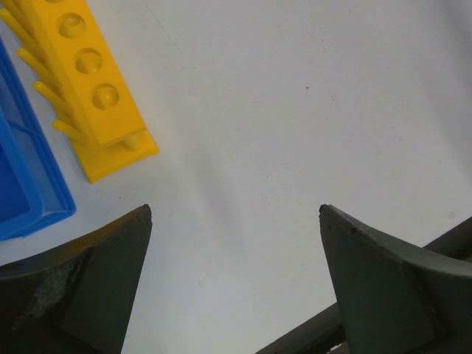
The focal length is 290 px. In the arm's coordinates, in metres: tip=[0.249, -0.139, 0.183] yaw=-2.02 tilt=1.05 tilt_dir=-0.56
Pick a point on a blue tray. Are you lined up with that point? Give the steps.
Blue tray: pixel (37, 200)
Where the gripper would land if it went straight down: (208, 219)
Offset right in the picture: about -0.132 m
Offset up in the picture: about 0.013 m
Picture right, in the arm's axes = (cos(yaw), sin(yaw)) = (cos(-2.02), sin(-2.02)) = (-0.434, -0.901)
Picture up, in the arm's axes = (-sin(yaw), cos(yaw)) = (0.901, -0.434)
Move = offset right * picture right + offset up * picture up = -0.132 * (-0.434, -0.901) + 0.013 * (0.901, -0.434) = (0.069, 0.113) m
New position = tip + move = (0.249, -0.139) + (0.069, 0.113) = (0.318, -0.026) m
Length of the move = sqrt(0.069^2 + 0.113^2) = 0.132 m
Lined up (within 0.02 m)? 0.132 >= 0.02, so no
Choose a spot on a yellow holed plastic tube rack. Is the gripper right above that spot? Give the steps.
Yellow holed plastic tube rack: pixel (66, 49)
Where the gripper would land if it went straight down: (208, 219)
Offset right in the picture: about -0.121 m
Offset up in the picture: about 0.133 m
Picture right, in the arm's axes = (cos(yaw), sin(yaw)) = (cos(-2.02), sin(-2.02)) = (-0.434, -0.901)
Picture up, in the arm's axes = (-sin(yaw), cos(yaw)) = (0.901, -0.434)
Move = offset right * picture right + offset up * picture up = -0.121 * (-0.434, -0.901) + 0.133 * (0.901, -0.434) = (0.172, 0.051) m
New position = tip + move = (0.249, -0.139) + (0.172, 0.051) = (0.421, -0.088) m
Length of the move = sqrt(0.172^2 + 0.051^2) = 0.179 m
Lined up (within 0.02 m)? 0.179 >= 0.02, so no
